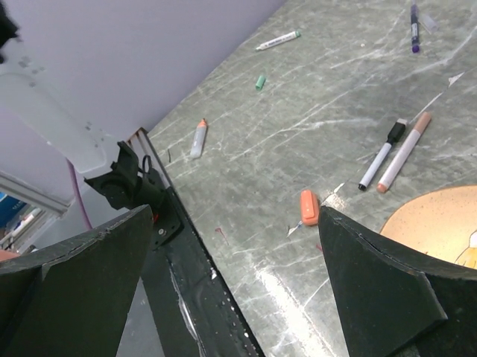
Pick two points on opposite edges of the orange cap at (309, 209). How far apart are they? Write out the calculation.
Actual size ≈ 4.7 cm
Edges: (309, 190), (309, 224)
Size in pixels = 224 - 190 = 34 px
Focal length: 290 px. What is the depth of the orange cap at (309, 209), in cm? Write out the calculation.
Depth = focal length * actual size / size in pixels = 290 * 4.7 / 34 = 40.1 cm
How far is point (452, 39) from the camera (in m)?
0.422
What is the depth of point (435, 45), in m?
0.432
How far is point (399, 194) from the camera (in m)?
0.347
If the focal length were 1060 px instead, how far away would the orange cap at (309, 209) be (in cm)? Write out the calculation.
Depth = focal length * actual size / size in pixels = 1060 * 4.7 / 34 = 146.5 cm
